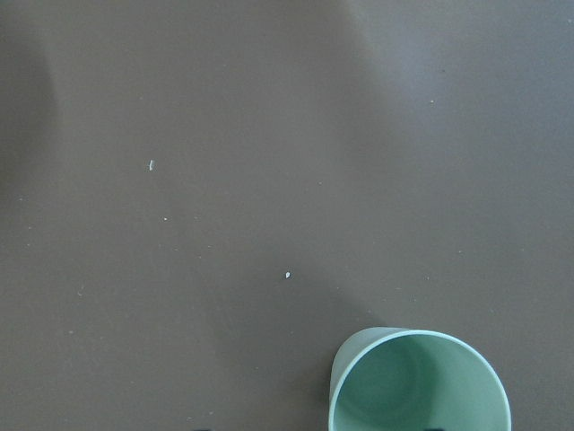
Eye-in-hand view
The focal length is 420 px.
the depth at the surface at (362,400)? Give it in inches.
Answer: roughly 10.0 inches
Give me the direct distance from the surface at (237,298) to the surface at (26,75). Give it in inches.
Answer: roughly 8.1 inches
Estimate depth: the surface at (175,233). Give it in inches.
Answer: roughly 10.5 inches
